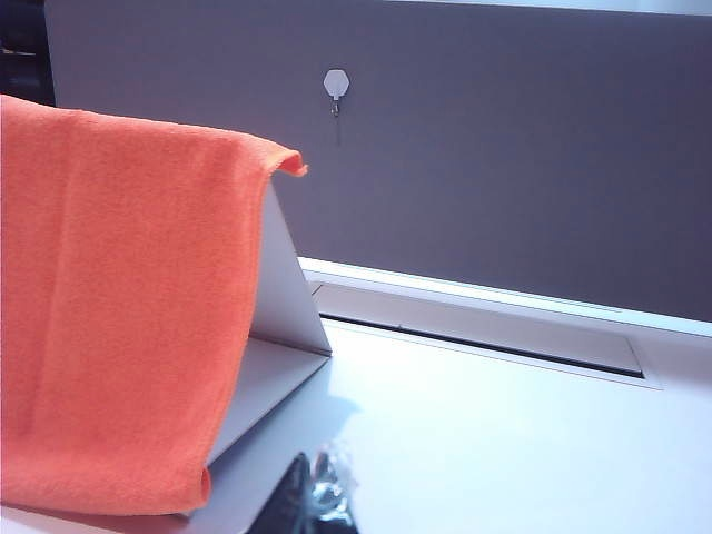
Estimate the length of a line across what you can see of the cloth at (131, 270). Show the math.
Actual size ≈ 22.6 cm
Endpoints: (93, 511), (155, 121)
Size in pixels = sqrt((155 - 93)^2 + (511 - 121)^2) = 395 px
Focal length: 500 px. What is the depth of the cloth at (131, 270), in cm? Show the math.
Depth = focal length * actual size / size in pixels = 500 * 22.6 / 395 = 28.6 cm
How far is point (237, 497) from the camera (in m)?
0.324
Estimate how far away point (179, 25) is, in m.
0.630
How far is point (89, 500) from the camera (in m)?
0.282
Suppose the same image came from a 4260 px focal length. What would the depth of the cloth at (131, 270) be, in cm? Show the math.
Depth = focal length * actual size / size in pixels = 4260 * 22.6 / 395 = 243.7 cm
